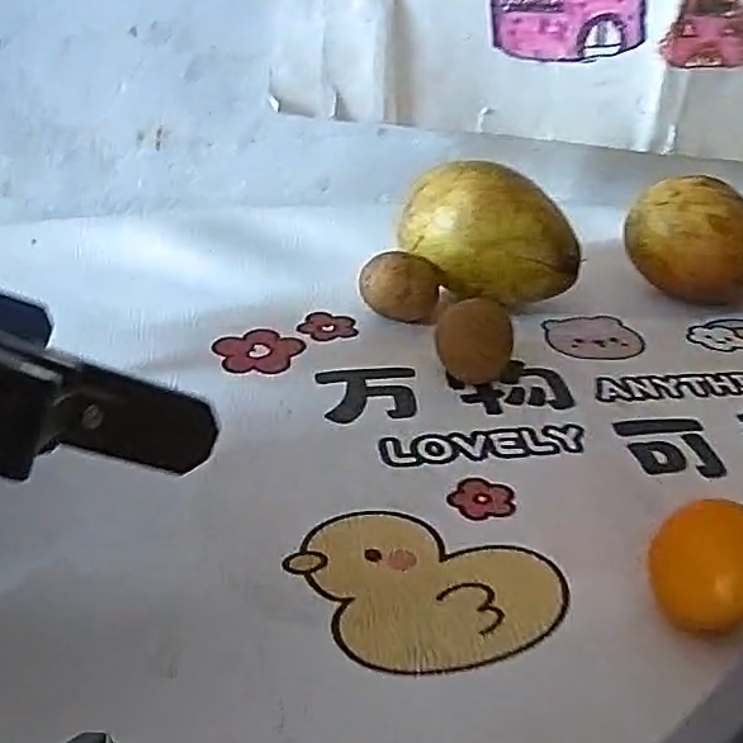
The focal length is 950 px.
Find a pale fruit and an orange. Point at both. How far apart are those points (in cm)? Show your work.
Pale fruit: pixel (496, 237), depth ~ 32.5 cm
Orange: pixel (714, 558), depth ~ 22.1 cm
Difference across the image ~ 11.7 cm
Depth difference = 32.5 - 22.1 = 10.4 cm
Distance = sqrt(difference across the image**2 + depth difference**2) = sqrt(11.7**2 + 10.4**2) = 15.7 cm
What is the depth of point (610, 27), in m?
0.388
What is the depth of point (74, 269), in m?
0.360
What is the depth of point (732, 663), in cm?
22.5
